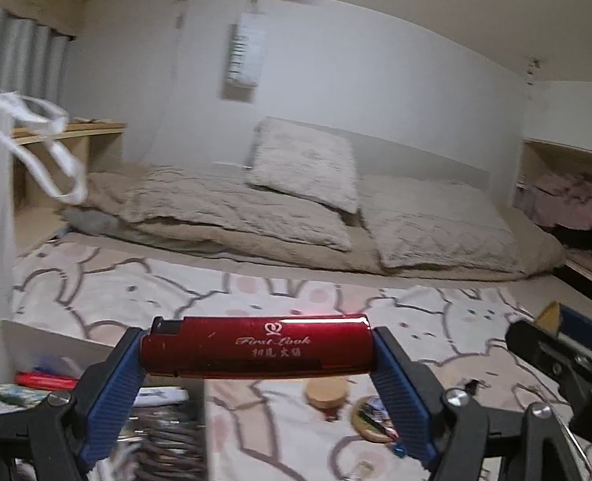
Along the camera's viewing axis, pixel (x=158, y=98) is 1111 mm out.
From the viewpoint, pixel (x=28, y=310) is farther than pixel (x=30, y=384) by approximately 185 mm.
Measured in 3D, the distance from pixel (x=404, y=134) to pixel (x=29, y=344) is 1440 mm.
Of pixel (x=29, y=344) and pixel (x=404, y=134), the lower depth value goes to pixel (x=29, y=344).
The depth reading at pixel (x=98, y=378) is 72 mm.
